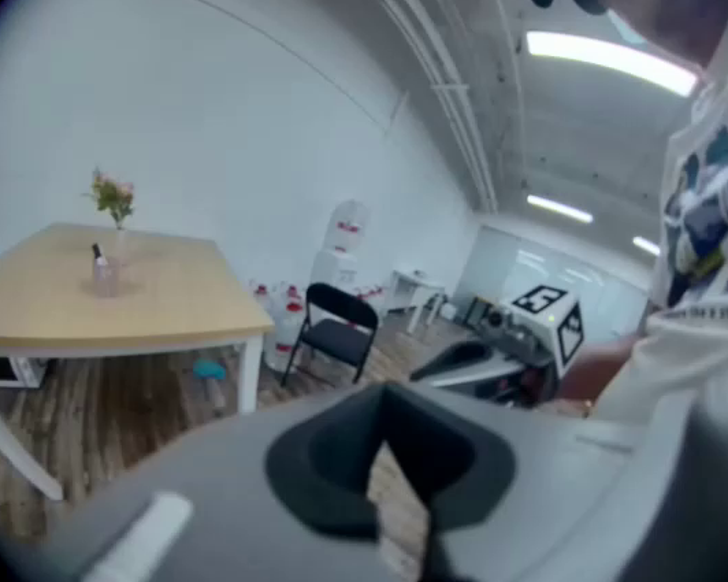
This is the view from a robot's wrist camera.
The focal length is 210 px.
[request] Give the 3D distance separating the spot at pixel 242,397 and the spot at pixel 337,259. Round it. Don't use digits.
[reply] One hundred thirty centimetres.
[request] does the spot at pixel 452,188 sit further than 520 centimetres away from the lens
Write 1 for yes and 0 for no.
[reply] 0
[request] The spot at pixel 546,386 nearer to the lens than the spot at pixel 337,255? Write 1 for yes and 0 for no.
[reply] 1
